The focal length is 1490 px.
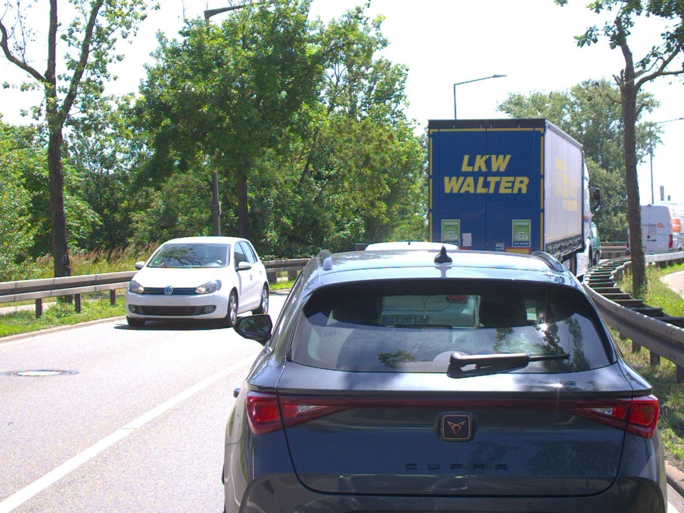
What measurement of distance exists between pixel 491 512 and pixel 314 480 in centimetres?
60

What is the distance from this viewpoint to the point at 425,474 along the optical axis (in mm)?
5003

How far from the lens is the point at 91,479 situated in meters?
9.28

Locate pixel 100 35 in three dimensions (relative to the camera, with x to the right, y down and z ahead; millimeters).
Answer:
(-4597, -4166, 28353)

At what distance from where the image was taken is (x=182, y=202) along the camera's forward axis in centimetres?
5377

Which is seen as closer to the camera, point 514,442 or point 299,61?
point 514,442

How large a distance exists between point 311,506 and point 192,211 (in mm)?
48043

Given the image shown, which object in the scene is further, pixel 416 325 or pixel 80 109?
pixel 80 109

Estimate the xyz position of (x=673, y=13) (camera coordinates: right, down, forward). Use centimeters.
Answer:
(315, -229, 1422)

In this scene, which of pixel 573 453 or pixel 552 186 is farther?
pixel 552 186

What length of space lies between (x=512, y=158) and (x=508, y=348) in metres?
27.4

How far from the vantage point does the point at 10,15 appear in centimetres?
2699

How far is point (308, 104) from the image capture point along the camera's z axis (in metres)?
40.5

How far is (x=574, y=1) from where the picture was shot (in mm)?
14720

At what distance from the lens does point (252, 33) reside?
129 feet

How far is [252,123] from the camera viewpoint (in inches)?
1522

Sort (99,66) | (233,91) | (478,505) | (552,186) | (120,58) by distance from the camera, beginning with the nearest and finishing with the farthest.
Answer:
(478,505), (99,66), (120,58), (552,186), (233,91)

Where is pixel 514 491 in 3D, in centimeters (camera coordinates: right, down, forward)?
(57, 78, 497)

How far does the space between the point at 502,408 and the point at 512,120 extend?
27802 mm

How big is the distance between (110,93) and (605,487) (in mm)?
22931

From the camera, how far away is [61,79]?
93.1 feet

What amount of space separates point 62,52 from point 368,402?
24.4 meters

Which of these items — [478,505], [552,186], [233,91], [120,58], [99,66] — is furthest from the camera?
[233,91]
